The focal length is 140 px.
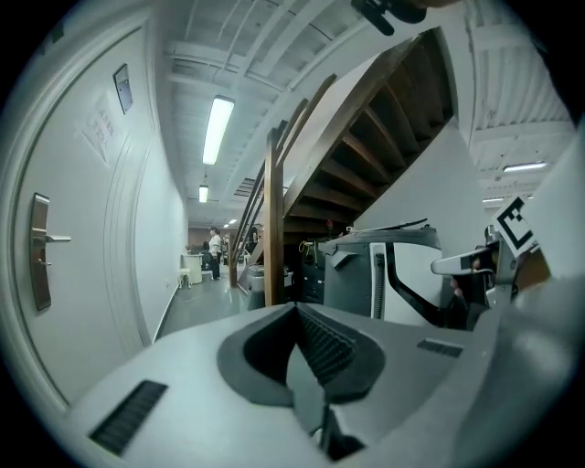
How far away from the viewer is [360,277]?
0.634m

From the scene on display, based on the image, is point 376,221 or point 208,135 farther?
point 376,221

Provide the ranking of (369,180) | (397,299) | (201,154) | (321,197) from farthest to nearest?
(201,154) → (369,180) → (321,197) → (397,299)

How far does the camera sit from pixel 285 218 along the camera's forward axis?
1.366m

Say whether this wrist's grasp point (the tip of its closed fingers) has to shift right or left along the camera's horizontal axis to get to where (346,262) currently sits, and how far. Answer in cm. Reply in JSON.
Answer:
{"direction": "right", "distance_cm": 27.9}

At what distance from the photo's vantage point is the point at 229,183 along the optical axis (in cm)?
283.5

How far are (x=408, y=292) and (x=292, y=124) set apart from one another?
5.076 ft

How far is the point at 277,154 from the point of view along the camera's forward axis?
131.0 cm

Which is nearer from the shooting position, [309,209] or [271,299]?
[271,299]

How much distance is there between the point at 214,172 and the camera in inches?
99.21

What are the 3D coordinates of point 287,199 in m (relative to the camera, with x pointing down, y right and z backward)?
(-0.353, -0.049, -1.287)

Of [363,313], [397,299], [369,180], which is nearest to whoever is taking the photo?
[397,299]

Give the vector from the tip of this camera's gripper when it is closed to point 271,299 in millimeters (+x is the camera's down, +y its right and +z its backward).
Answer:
(540, -202, -1107)

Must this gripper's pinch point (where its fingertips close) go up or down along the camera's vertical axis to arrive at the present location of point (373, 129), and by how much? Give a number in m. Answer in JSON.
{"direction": "up", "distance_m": 0.909}

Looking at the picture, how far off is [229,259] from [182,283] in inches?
52.56

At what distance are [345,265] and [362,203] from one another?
1469 mm

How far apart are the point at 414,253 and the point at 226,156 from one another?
9.057ft

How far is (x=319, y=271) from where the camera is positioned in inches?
60.43

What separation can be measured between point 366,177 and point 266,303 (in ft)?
5.851

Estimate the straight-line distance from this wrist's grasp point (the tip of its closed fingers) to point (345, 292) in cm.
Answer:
68.2

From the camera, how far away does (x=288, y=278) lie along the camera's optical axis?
165.0cm

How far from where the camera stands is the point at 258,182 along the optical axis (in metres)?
1.708

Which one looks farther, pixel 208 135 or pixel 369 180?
pixel 369 180

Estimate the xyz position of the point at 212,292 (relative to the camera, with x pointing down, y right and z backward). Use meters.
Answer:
(1.134, -1.601, -2.410)

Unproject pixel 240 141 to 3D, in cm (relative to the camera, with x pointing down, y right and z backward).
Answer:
(-143.3, -77.5, -174.7)

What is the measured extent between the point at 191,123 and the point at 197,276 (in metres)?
3.169

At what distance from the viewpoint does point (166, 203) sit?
1612mm
